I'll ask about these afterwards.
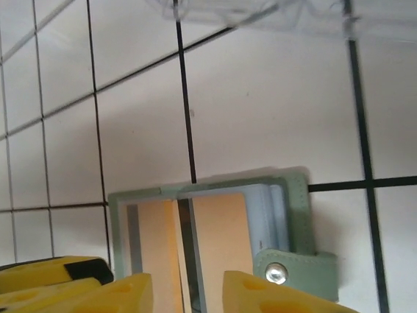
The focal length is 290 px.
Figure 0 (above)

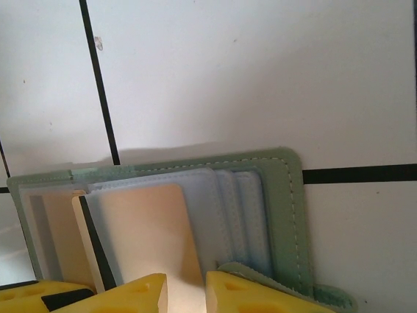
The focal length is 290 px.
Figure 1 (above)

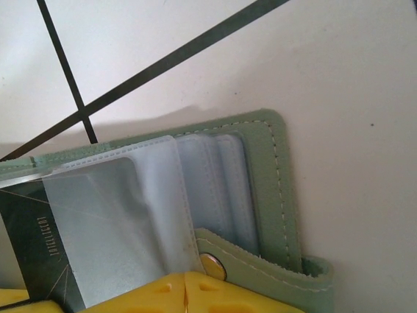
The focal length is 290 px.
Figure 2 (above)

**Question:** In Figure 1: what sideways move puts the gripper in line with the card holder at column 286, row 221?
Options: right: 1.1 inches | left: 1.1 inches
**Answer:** right: 1.1 inches

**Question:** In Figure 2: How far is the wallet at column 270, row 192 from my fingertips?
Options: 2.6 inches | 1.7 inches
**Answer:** 1.7 inches

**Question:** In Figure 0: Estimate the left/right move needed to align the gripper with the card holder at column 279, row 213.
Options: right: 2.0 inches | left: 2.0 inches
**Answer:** right: 2.0 inches

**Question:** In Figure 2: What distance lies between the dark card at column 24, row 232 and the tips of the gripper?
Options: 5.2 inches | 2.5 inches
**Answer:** 2.5 inches

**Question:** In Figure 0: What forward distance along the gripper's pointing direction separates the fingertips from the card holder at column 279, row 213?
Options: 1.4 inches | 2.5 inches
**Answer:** 2.5 inches

